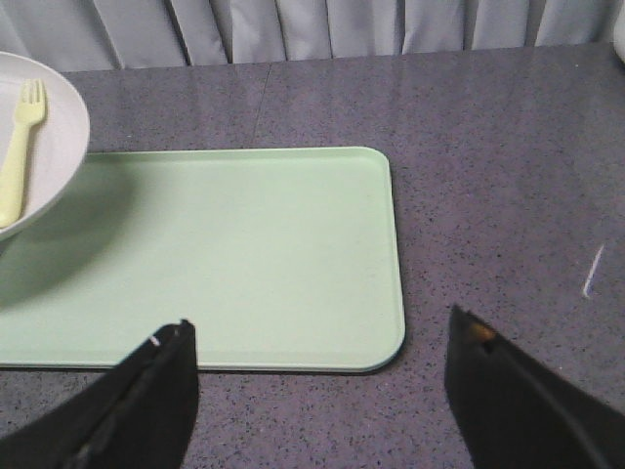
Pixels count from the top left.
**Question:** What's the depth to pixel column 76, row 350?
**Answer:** 35.3 cm.

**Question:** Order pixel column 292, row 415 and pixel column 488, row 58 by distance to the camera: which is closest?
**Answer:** Pixel column 292, row 415.

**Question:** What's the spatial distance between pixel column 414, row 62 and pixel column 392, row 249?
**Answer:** 38.2 cm.

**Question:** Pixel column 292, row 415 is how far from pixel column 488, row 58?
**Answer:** 57.0 cm.

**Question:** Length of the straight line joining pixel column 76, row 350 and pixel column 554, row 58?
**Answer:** 66.9 cm.

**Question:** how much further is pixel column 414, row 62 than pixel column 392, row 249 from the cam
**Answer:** 27.9 cm.

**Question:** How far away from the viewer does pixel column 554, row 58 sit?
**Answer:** 66.0 cm.

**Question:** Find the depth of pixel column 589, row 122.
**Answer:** 53.7 cm.

